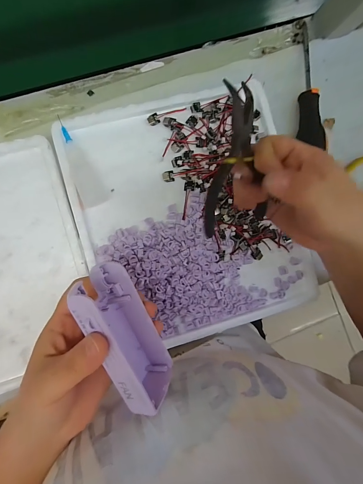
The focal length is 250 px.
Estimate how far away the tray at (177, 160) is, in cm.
28.7
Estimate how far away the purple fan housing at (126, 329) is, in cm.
19.0
